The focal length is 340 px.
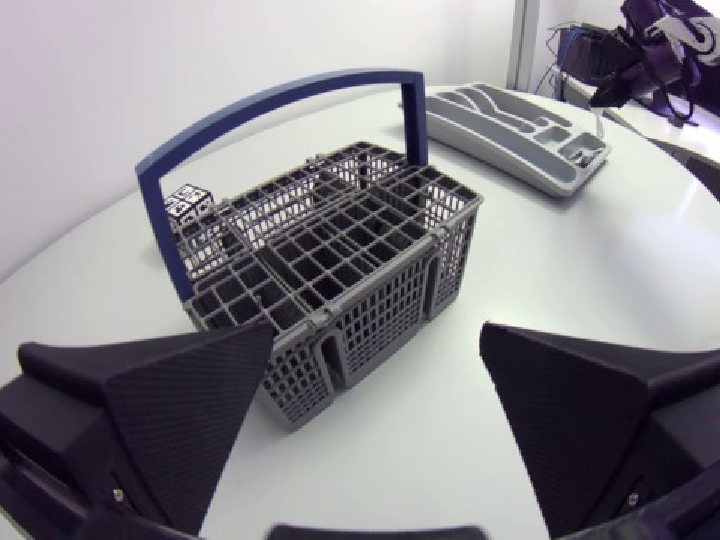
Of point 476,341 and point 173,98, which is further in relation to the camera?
point 173,98

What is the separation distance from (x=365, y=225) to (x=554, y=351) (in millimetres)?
182

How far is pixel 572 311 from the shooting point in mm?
307

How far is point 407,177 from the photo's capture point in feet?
0.887

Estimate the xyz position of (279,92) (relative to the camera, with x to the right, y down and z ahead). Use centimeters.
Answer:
(-4.4, -9.5, 16.2)

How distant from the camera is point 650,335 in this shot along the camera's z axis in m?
0.268

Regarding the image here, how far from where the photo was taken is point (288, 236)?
0.225 meters

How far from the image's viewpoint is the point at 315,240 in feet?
0.754

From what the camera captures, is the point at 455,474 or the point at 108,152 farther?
the point at 108,152

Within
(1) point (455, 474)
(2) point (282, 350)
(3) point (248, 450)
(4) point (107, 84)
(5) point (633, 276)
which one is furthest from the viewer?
(4) point (107, 84)

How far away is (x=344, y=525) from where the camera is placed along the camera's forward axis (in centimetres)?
19.4

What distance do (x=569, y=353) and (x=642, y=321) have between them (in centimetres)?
35.4

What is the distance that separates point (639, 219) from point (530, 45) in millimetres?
664

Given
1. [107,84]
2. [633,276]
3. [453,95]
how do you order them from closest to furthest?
1. [633,276]
2. [107,84]
3. [453,95]

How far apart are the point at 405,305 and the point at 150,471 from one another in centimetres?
22.0

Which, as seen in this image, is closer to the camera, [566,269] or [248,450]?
[248,450]

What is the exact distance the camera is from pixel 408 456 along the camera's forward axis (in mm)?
230

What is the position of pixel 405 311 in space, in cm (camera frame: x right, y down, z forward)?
(3.5, 3.2, 26.1)

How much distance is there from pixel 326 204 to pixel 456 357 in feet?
0.567

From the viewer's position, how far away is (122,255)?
1.348 ft

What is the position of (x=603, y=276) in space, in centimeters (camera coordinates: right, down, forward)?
(29.2, 1.4, 33.3)

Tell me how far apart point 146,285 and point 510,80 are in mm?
1056

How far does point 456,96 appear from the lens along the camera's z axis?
62.7 cm
